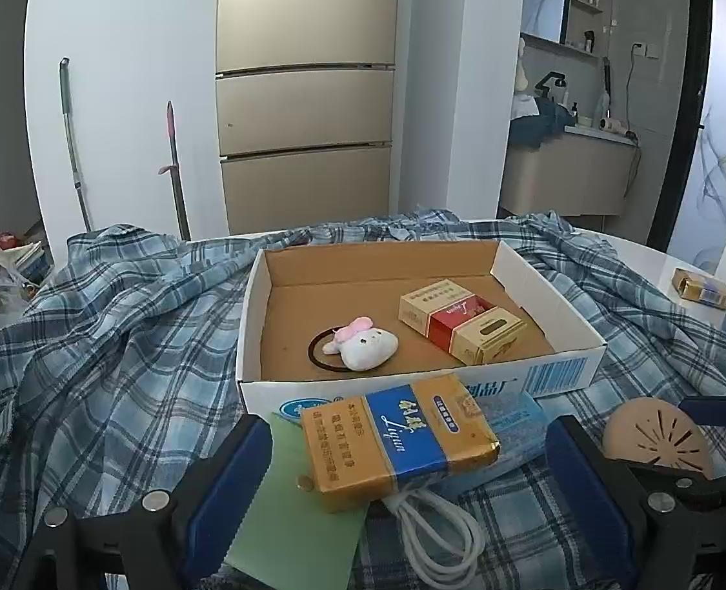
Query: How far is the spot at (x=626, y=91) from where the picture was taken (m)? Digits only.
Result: 1.608
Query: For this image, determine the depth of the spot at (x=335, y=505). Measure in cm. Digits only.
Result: 15.9
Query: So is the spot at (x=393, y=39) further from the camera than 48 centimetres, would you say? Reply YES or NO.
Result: YES.
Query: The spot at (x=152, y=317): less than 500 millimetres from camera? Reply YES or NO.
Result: YES.
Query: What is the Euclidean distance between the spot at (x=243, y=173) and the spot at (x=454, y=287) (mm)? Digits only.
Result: 940
